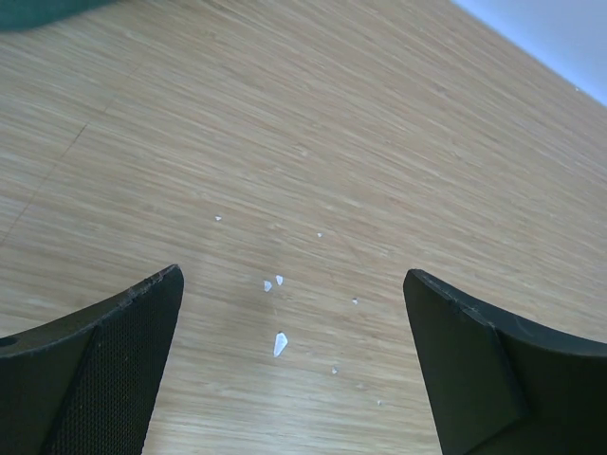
Operator: Distance of pixel column 571, row 124 from the lens? Give it in centimetres. Round it. Spell it out.
Robot: Fifty-four centimetres
Operator: Estimate how far from the lens pixel column 33, row 126 is. Give it in centimetres. Round it. Spell it out.
Robot: Twenty-three centimetres
Operator: Hey, which is nearer the camera, pixel column 559, row 262 or pixel column 407, row 403?
Robot: Pixel column 407, row 403
Operator: Depth reading at pixel column 340, row 87? Give it in centimetres. Round it. Spell it out.
Robot: Thirty-six centimetres
Operator: What's the camera depth reading for pixel column 116, row 419? Give it in centimetres. Round it. Spell it out.
Robot: Nine centimetres
